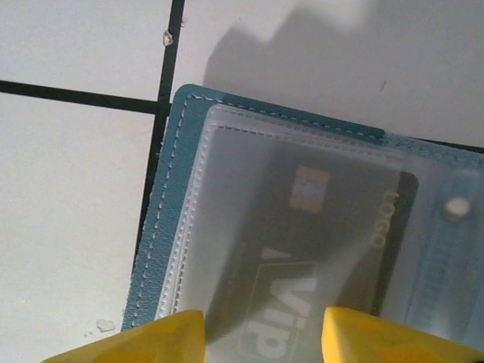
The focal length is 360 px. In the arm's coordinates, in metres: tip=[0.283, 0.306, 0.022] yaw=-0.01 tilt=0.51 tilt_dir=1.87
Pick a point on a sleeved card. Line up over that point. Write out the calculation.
Sleeved card: at (301, 247)
Spot straight below the gripper: (268, 318)
Gap right in the picture: about 0.010 m
Gap up in the picture: about 0.021 m
Picture right, in the arm's axes = (cos(yaw), sin(yaw)) = (cos(-0.01), sin(-0.01)) = (1.000, -0.010)
Picture up, in the arm's axes = (-sin(yaw), cos(yaw)) = (0.010, 1.000)
Move = gap right * picture right + gap up * picture up = 0.010 * (1.000, -0.010) + 0.021 * (0.010, 1.000) = (0.010, 0.021) m
New position = tip + move = (0.283, 0.306) + (0.010, 0.021) = (0.293, 0.327) m
Length of the move = sqrt(0.010^2 + 0.021^2) = 0.023 m
Lined up to begin with (within 0.02 m)? 0.023 >= 0.02, so no
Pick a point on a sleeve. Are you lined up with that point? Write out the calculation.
Sleeve: at (202, 202)
Spot straight below the gripper: (268, 318)
Gap right in the picture: about -0.018 m
Gap up in the picture: about 0.034 m
Picture right, in the arm's axes = (cos(yaw), sin(yaw)) = (cos(-0.01), sin(-0.01)) = (1.000, -0.010)
Picture up, in the arm's axes = (-sin(yaw), cos(yaw)) = (0.010, 1.000)
Move = gap right * picture right + gap up * picture up = -0.018 * (1.000, -0.010) + 0.034 * (0.010, 1.000) = (-0.018, 0.034) m
New position = tip + move = (0.283, 0.306) + (-0.018, 0.034) = (0.265, 0.340) m
Length of the move = sqrt((-0.018)^2 + 0.034^2) = 0.038 m
Lined up (within 0.02 m)? 0.038 >= 0.02, so no
